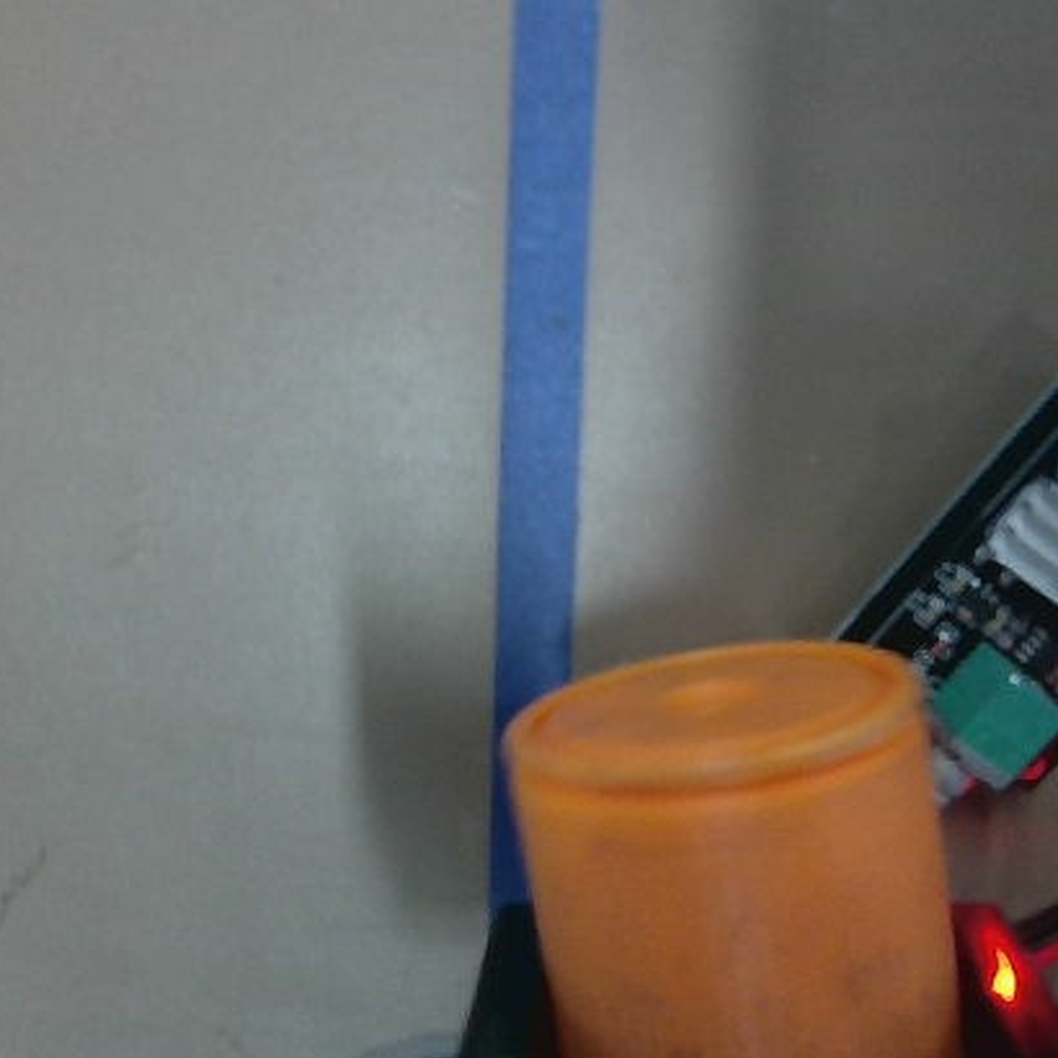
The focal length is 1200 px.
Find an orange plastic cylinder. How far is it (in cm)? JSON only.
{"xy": [734, 852], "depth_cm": 11.2}
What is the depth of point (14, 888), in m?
0.167
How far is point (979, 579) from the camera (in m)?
0.146
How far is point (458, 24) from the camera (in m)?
0.142
